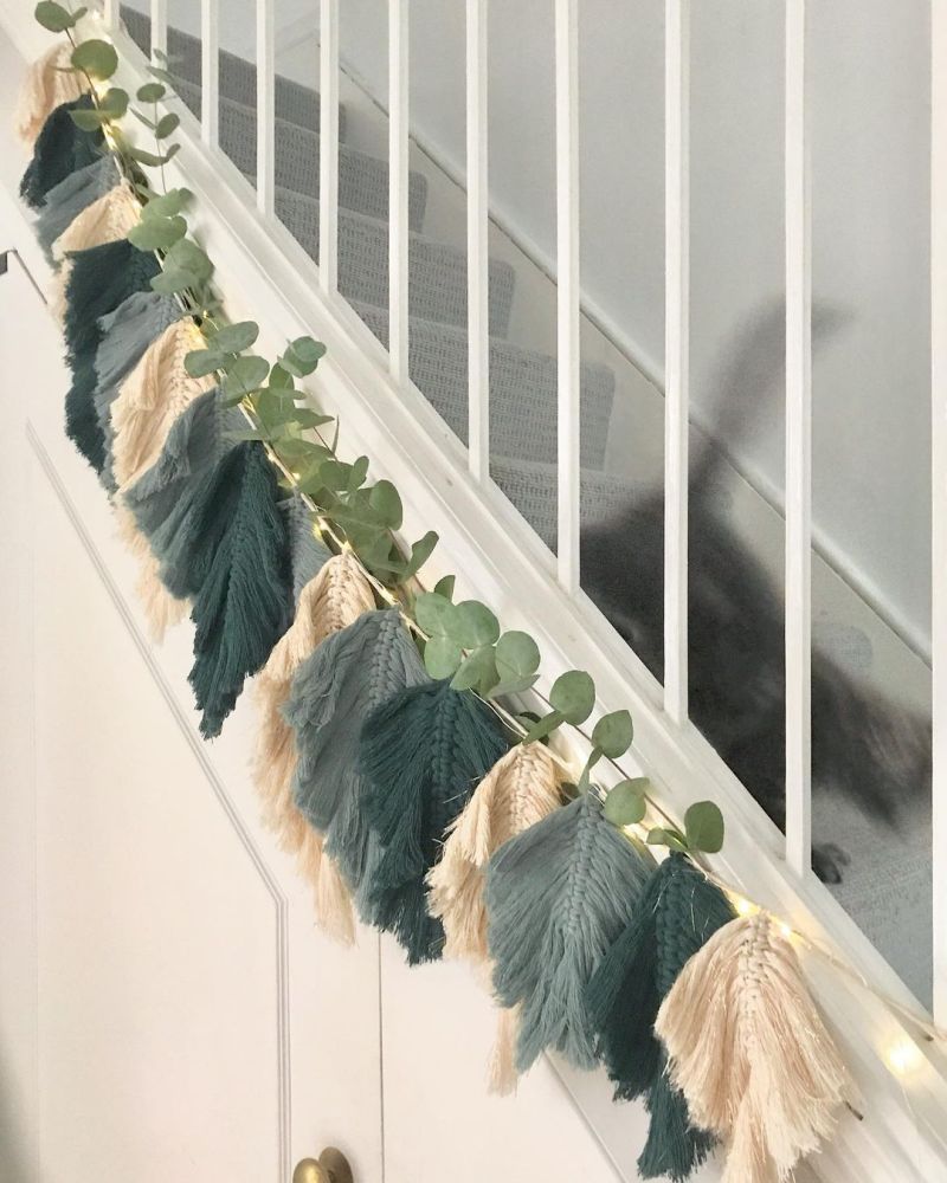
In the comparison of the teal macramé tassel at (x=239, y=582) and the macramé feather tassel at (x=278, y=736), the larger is the macramé feather tassel.
